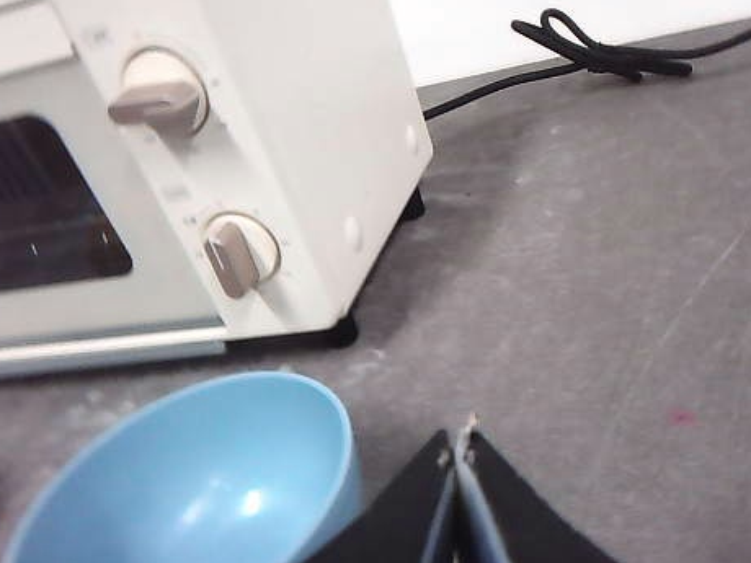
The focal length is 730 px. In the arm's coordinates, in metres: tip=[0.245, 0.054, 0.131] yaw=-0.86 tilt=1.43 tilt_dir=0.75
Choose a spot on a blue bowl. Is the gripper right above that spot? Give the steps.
Blue bowl: pixel (213, 488)
Where the gripper would land: below the picture
Error right in the picture ≈ -0.130 m
Error up in the picture ≈ 0.126 m
Picture right, in the arm's axes = (cos(yaw), sin(yaw)) = (cos(-0.86), sin(-0.86)) = (0.652, -0.758)
Picture up, in the arm's axes = (-sin(yaw), cos(yaw)) = (0.758, 0.652)
Move = error right × picture right + error up × picture up = -0.130 × (0.652, -0.758) + 0.126 × (0.758, 0.652) = (0.011, 0.181) m
Target = tip + move = (0.245, 0.054) + (0.011, 0.181) = (0.256, 0.235) m
Length of the move = √(0.011² + 0.181²) = 0.181 m
Lined up (within 0.02 m)? 0.181 ≥ 0.02, so no
